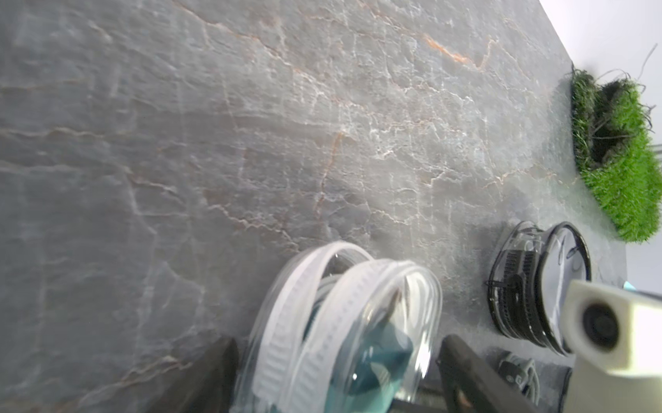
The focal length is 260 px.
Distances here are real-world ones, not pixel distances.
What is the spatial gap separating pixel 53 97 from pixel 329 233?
0.341 ft

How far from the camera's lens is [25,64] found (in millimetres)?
74

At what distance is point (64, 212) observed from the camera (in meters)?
0.076

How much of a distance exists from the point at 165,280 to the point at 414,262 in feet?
0.427

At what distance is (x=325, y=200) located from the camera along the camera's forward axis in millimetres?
128

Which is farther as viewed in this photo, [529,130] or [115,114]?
[529,130]

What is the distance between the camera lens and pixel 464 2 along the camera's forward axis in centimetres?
21.9

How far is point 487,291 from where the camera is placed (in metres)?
0.210

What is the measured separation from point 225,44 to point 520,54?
318mm

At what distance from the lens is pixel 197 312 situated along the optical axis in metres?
0.094

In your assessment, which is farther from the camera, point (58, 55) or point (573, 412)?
point (573, 412)

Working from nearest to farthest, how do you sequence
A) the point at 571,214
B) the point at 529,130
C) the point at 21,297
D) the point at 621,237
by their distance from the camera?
the point at 21,297
the point at 529,130
the point at 571,214
the point at 621,237

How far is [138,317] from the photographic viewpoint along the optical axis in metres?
0.084

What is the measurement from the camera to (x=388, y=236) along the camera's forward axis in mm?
151

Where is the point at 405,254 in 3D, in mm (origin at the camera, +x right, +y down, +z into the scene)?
(45, 27, 158)

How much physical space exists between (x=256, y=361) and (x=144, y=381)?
3.4 centimetres

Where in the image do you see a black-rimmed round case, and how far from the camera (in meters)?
(537, 280), 0.182 meters

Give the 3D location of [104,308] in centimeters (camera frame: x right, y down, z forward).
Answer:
(-6.9, 2.9, 8.0)
